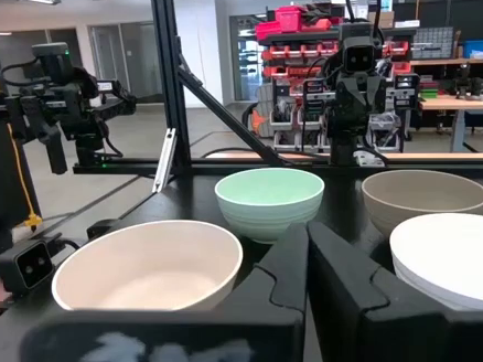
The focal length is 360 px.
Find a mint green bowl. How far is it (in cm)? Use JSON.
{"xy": [264, 213], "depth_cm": 43.8}
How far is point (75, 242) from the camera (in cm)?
48.6
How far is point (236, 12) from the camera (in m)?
4.82
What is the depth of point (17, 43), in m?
4.64
